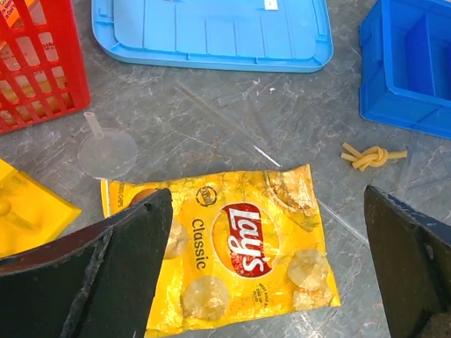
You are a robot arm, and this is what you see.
How far would my fingertips travel in a straight line to get to the red basket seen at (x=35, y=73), in cm?
28cm
How far would my fingertips travel in a straight line to get to the chips bag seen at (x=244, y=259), in cm?
25cm
